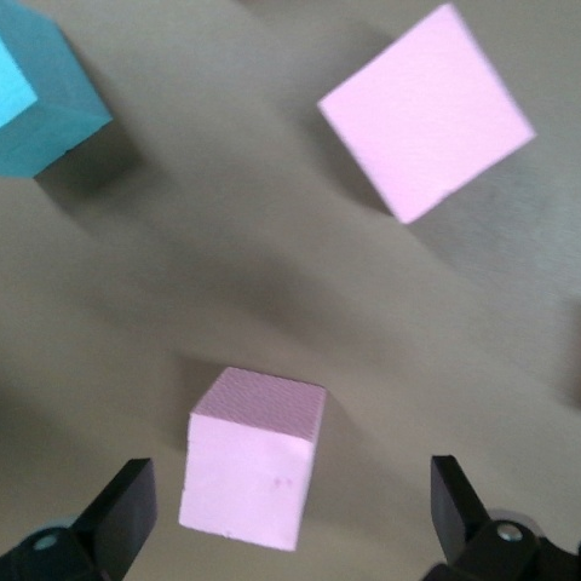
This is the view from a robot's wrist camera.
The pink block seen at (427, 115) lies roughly 13.7 cm from the fingertips.
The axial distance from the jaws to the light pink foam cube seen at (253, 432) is 5.0 cm.
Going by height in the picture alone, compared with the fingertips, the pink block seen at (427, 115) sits higher.
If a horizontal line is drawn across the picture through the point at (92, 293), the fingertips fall below it.
